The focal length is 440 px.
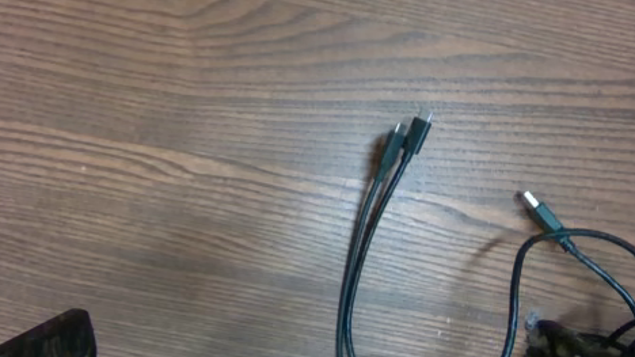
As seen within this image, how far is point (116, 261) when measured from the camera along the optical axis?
29.8 cm

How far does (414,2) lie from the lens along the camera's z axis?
0.331m

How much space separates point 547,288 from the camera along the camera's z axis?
1.026ft

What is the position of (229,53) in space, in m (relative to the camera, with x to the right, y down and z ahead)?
(-0.063, -0.090, 0.319)

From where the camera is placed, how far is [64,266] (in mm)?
296

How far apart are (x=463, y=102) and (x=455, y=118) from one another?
0.046ft

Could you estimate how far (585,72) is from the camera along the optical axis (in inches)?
13.11

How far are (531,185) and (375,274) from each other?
0.433ft

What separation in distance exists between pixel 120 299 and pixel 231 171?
114 mm

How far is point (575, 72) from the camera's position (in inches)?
13.09

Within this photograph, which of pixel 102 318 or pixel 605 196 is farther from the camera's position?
pixel 605 196

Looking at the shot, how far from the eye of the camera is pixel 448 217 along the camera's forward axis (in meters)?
0.314

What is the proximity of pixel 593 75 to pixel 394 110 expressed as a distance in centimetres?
15.7

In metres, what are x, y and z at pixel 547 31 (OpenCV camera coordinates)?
(0.175, -0.112, 0.335)

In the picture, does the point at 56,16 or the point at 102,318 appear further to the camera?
the point at 56,16

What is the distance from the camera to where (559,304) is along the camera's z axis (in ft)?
1.023

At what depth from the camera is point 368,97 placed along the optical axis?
1.053 ft

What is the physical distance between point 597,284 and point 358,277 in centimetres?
17.4

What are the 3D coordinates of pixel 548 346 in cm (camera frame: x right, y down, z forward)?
(4.6, 3.4, 8.7)

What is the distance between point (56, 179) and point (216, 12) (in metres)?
0.163
